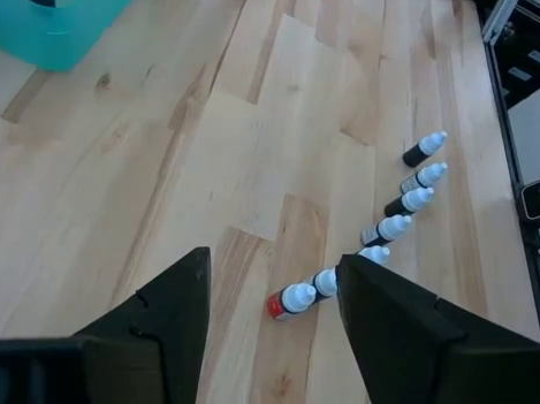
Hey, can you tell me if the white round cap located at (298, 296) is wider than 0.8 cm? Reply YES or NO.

YES.

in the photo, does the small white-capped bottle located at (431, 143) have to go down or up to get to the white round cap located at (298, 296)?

Down.

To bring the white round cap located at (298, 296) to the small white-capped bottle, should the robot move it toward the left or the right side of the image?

Right.

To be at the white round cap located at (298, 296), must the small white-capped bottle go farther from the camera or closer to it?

Closer.

